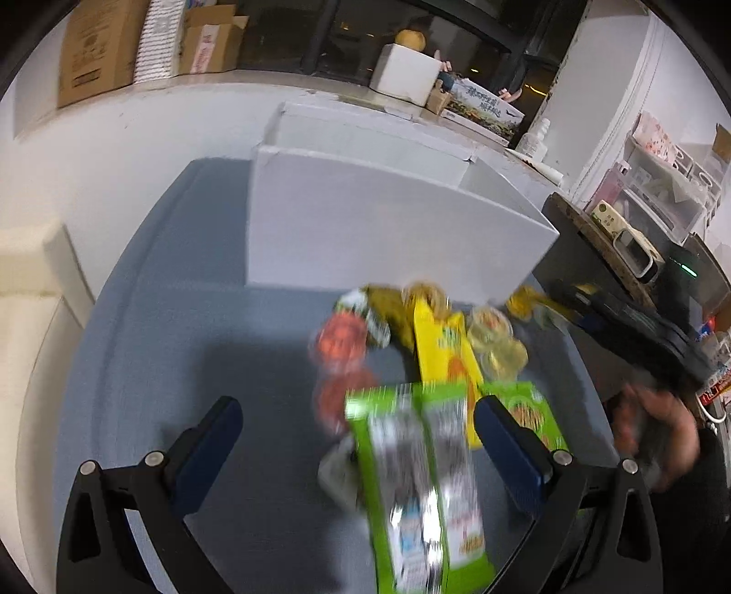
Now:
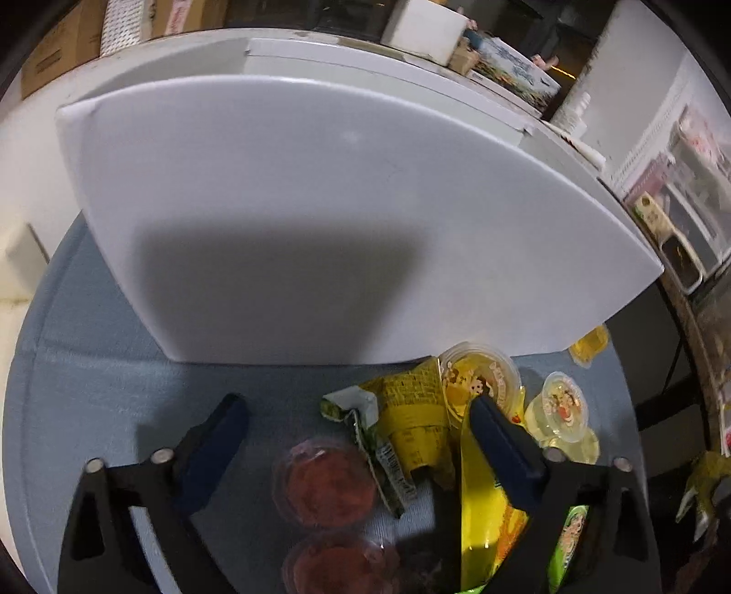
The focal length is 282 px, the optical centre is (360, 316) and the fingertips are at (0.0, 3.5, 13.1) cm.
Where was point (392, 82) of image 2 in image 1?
[378, 135]
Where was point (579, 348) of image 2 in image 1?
[515, 306]
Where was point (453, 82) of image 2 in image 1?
[422, 131]
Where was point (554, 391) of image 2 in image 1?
[481, 310]
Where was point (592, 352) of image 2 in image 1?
[528, 311]
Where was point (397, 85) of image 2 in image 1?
[382, 137]
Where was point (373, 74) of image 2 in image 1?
[364, 131]
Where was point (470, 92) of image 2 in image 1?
[434, 140]
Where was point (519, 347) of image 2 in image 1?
[457, 291]
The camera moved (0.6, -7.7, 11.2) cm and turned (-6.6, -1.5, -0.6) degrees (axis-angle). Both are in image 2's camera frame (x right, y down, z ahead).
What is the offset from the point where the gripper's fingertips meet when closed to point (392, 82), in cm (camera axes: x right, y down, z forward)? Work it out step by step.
Match in image 1: (378, 135)
Lens distortion: too large to triangulate
Estimated depth ≈ 17.4 cm
Right of the camera ≈ 2.7 cm
Down from the camera ≈ -19.7 cm
From the fingertips = (right, down, depth) - fingertips = (2.7, -19.7, 17.4) - (0.0, 3.5, 13.1) = (2.7, -23.2, 4.3) cm
Would the fingertips close on that exact spot? no
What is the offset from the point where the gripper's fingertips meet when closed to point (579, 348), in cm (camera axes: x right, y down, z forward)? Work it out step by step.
Match in image 1: (515, 306)
Lens distortion: too large to triangulate
Estimated depth ≈ 20.1 cm
Right of the camera ≈ 20.2 cm
Down from the camera ≈ 3.0 cm
From the fingertips = (right, down, depth) - fingertips = (20.2, 3.0, 20.1) - (0.0, 3.5, 13.1) = (20.2, -0.5, 7.0) cm
Would the fingertips close on that exact spot? no
